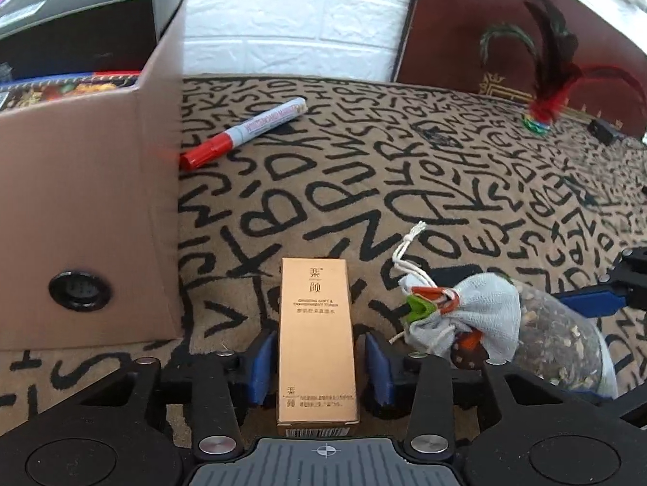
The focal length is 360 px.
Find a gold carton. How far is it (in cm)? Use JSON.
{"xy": [316, 339], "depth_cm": 13.9}
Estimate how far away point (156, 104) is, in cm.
10.8
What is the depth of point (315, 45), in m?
0.430
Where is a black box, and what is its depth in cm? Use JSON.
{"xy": [68, 35], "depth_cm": 9.2}
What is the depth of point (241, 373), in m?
0.105
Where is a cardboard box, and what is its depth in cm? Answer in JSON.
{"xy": [48, 225], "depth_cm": 9.0}
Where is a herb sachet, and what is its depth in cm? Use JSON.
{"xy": [526, 331], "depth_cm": 13.8}
